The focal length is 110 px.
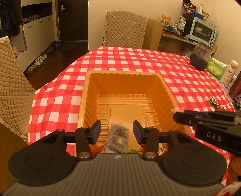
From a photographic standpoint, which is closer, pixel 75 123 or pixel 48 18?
pixel 75 123

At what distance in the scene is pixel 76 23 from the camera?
2349mm

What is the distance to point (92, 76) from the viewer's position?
29.0cm

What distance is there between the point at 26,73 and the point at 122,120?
2.184m

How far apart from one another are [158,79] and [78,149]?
0.964 ft

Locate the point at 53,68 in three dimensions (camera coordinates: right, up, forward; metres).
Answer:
(-1.142, 0.479, 1.741)

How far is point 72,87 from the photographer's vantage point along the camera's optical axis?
1.092ft

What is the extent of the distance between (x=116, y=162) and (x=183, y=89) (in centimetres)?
42.4

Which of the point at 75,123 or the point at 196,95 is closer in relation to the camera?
the point at 75,123

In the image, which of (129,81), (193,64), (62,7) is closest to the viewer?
(129,81)

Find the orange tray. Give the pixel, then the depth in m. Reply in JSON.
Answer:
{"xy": [168, 96], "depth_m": 0.257}

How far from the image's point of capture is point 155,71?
17.99 inches

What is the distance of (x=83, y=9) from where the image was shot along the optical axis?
2.076m

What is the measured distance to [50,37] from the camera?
2.182 meters

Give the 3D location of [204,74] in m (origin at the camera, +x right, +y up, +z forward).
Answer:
(0.527, 0.125, 0.519)

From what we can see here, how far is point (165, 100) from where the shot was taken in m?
0.267

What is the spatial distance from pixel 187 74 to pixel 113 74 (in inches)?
16.24

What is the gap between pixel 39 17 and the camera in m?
1.590
